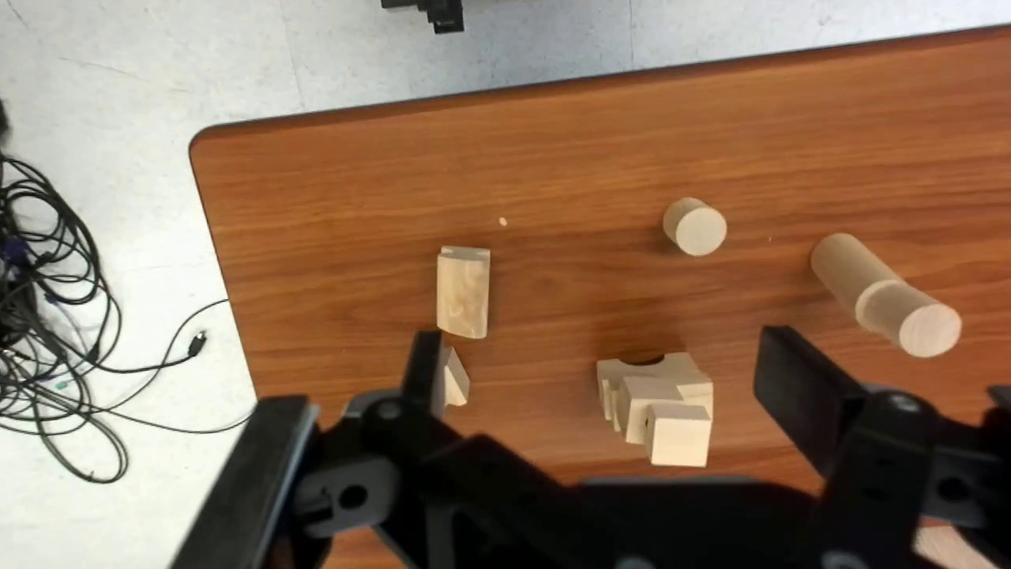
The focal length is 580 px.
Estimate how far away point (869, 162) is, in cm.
35.1
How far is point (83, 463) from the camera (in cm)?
140.3
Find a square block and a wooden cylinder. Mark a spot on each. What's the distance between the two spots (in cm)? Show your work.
Square block: pixel (679, 423), depth: about 31.2 cm
Wooden cylinder: pixel (693, 222), depth: about 33.4 cm
Difference in the image plane: about 11.2 cm
Depth difference = 33.4 - 31.2 = 2.2 cm
Total distance = sqrt(difference in the image plane^2 + depth difference^2) = sqrt(11.2^2 + 2.2^2) = 11.4 cm
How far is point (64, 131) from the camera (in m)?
1.140
